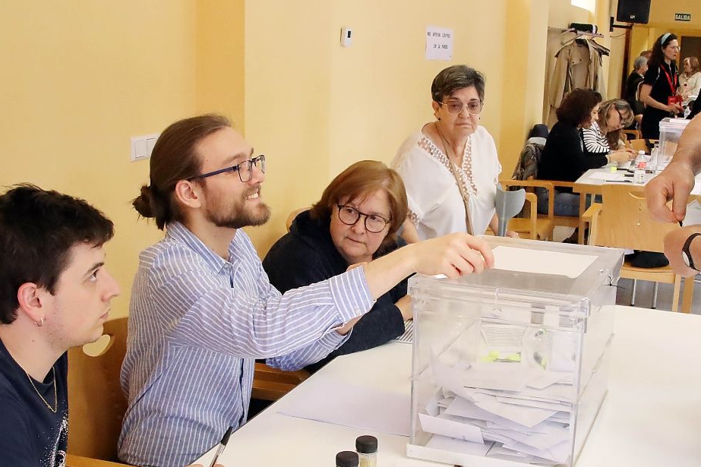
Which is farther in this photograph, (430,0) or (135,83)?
(430,0)

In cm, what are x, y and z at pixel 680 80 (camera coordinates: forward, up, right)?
(1507, 276, 591)

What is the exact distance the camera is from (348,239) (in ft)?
8.88

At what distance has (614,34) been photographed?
44.8 feet

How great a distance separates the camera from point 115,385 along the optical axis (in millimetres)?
2165

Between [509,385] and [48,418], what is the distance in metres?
0.83

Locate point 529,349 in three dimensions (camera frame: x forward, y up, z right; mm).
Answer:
(1592, -220, 339)

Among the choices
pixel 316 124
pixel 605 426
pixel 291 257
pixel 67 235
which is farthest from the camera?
pixel 316 124

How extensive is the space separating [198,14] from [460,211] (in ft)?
4.54

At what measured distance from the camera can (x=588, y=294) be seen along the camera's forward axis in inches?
61.2

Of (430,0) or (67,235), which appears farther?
(430,0)

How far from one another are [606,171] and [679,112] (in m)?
4.63

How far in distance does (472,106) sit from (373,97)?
1302 millimetres

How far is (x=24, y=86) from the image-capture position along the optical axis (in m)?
2.53

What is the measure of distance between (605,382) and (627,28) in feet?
43.1

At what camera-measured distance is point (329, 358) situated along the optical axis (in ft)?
7.72

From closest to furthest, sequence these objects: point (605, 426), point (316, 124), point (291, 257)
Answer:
point (605, 426) < point (291, 257) < point (316, 124)

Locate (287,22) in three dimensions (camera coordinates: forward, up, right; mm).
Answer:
(3589, 860, -252)

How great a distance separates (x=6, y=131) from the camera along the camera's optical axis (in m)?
2.47

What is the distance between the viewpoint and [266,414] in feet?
6.18

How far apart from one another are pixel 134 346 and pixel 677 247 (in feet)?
4.14

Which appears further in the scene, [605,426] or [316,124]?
[316,124]

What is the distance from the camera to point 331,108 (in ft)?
14.7
